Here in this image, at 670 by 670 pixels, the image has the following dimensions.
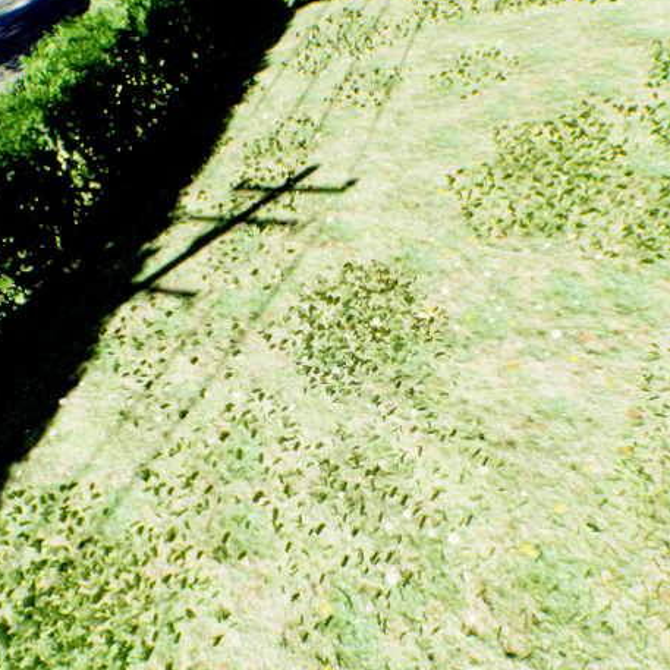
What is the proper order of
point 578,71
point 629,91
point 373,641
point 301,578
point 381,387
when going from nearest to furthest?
1. point 373,641
2. point 301,578
3. point 381,387
4. point 629,91
5. point 578,71

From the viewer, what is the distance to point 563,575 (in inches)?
127

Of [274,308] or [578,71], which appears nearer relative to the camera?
[274,308]

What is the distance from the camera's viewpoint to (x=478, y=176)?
6395mm

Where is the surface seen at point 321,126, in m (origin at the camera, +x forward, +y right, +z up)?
(8.41, -0.21, 3.52)

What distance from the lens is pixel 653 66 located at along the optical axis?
679 cm

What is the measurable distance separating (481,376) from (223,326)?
10.4 ft

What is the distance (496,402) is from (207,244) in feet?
15.9

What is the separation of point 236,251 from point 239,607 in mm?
4670

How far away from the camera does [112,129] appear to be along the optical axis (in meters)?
8.25

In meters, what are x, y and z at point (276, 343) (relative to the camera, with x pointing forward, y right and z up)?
(5.46, -0.67, -0.12)

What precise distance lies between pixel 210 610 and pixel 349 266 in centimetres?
404

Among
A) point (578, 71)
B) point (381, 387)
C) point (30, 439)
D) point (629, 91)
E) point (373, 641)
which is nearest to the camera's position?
point (373, 641)

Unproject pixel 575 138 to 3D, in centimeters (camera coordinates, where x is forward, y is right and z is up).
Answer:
(633, 315, 253)

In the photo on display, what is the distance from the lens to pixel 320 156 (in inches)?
309

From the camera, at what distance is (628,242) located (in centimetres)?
495

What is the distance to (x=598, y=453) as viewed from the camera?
3696mm

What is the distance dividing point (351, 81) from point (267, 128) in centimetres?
183

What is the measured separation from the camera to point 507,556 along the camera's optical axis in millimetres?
3388

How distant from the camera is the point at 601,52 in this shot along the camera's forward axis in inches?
295

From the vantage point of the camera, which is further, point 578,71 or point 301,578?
point 578,71

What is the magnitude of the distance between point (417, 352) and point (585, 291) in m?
1.80

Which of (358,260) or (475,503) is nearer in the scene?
(475,503)
